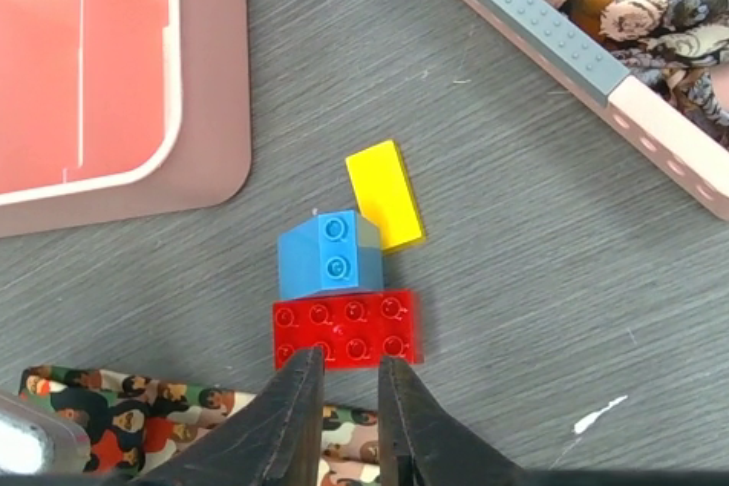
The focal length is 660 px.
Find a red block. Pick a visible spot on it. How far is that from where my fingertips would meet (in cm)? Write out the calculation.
Where the fingertips would meet: pixel (345, 371), depth: about 14.9 cm
Red block: pixel (357, 325), depth: about 28.3 cm
Forward = object depth - fingertip depth = 28.3 - 14.9 = 13.4 cm
Right of the fingertips: about 0.2 cm
Down from the fingertips: about -0.4 cm
Distance = sqrt(forward^2 + right^2 + down^2) = sqrt(13.4^2 + 0.2^2 + (-0.4)^2) = 13.4 cm
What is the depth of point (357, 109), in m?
0.336
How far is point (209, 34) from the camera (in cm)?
30.1
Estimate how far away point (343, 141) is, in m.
0.336
